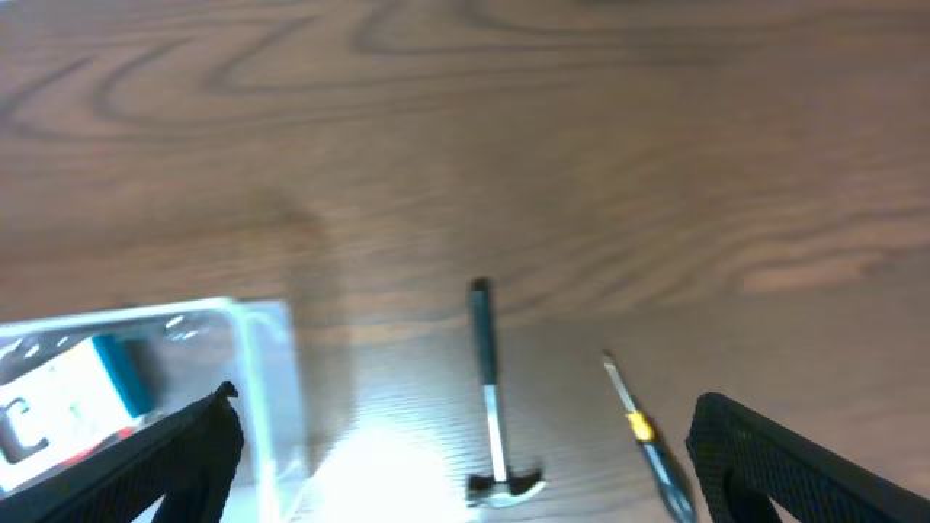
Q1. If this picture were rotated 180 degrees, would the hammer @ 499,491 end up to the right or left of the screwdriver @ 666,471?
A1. right

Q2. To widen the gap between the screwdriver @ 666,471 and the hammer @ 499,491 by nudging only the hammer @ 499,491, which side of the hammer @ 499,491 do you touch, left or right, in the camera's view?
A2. right

